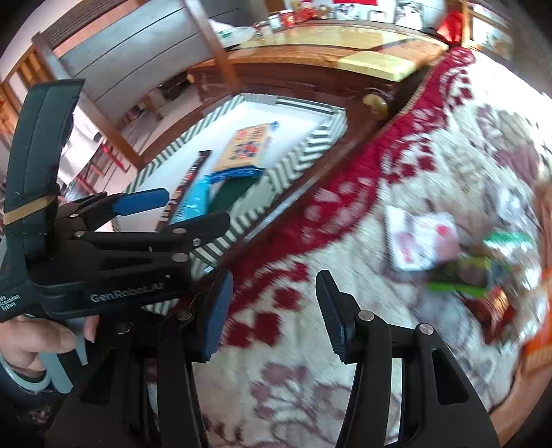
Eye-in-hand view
Between the point at (193, 116) and the point at (318, 290), the one that comes first in depth is the point at (318, 290).
Of the point at (212, 78) and the point at (204, 122), the camera is closer to the point at (204, 122).
The estimated depth of the point at (418, 244) from the camera is 15.3 centimeters.
In terms of distance to the camera, between the point at (214, 81) and the point at (314, 375) the larger belongs to the point at (214, 81).
As the crow flies, the point at (314, 375) to the point at (204, 122) is 39.8 centimeters.
As the crow flies, the point at (418, 244) to the point at (214, 81) is 130.4 centimeters.
A string stretched from the point at (193, 116) to the point at (318, 290) would measure 50.6 centimeters.
